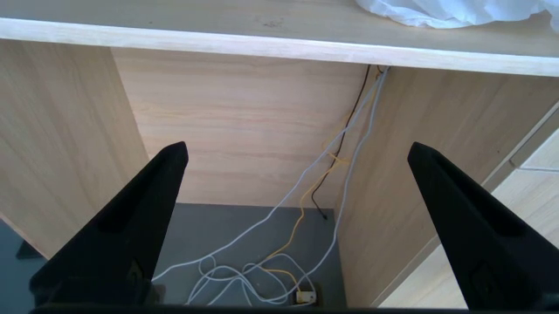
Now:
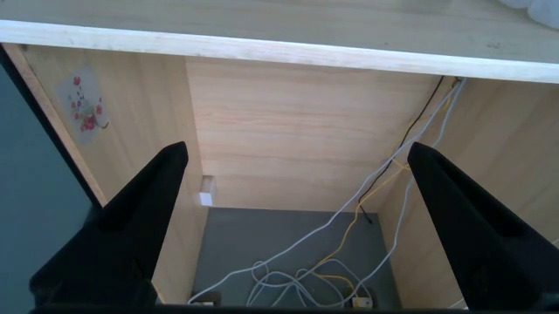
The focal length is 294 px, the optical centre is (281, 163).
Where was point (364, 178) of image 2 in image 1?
[313, 173]
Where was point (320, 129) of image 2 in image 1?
[259, 123]
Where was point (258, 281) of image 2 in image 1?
[203, 275]
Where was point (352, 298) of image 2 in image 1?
[295, 292]
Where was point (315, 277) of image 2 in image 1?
[262, 272]
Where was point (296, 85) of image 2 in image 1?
[225, 79]
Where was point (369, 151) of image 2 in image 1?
[312, 145]
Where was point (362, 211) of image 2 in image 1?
[315, 206]
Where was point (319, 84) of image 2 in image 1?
[247, 77]
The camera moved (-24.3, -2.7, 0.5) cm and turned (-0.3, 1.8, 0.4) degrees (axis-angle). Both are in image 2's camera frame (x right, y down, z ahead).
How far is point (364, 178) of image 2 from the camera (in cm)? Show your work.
In image 1: (313, 173)
Lens distortion: small
Without the rotation = (313, 173) rotated by (0.3, -1.8, -0.4) degrees = (304, 171)
Disparity in x = 304 - 364 = -60 px
Pixels from centre = 304 - 281 = 23 px
Depth = (focal length * move right - pixels from centre * move ahead) / disparity = (294 * (-24.3) - 23 * 0.5) / (-60) = (-7144.2 - 11.5) / (-60) = -7155.7 / (-60) = 119.3 cm
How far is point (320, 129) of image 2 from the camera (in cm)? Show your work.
In image 1: (259, 123)
Lens distortion: small
Without the rotation = (259, 123) rotated by (0.3, -1.8, -0.4) degrees = (249, 122)
Disparity in x = 249 - 320 = -71 px
Pixels from centre = 249 - 281 = -32 px
Depth = (focal length * move right - pixels from centre * move ahead) / disparity = (294 * (-24.3) - (-32) * 0.5) / (-71) = (-7144.2 - (-16)) / (-71) = -7128.2 / (-71) = 100.4 cm
